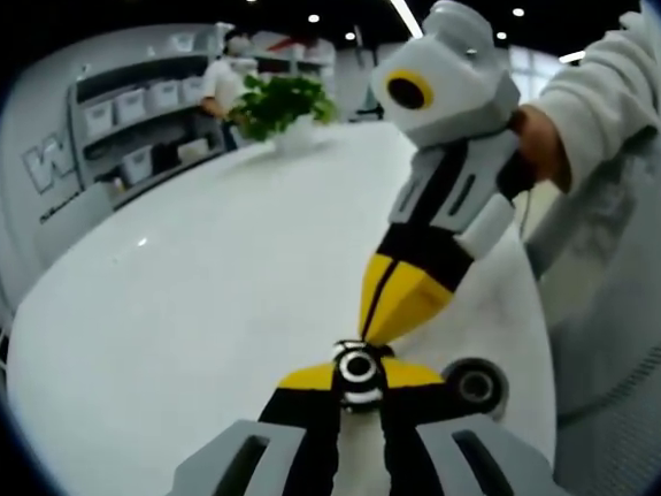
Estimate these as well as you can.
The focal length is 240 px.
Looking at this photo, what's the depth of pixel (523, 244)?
21.8 centimeters
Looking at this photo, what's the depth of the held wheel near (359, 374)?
12.1 centimeters
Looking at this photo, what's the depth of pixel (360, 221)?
30.1 centimeters
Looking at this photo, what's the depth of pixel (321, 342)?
16.0 centimeters
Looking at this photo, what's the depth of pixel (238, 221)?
35.9 centimeters
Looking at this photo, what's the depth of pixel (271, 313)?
19.0 centimeters
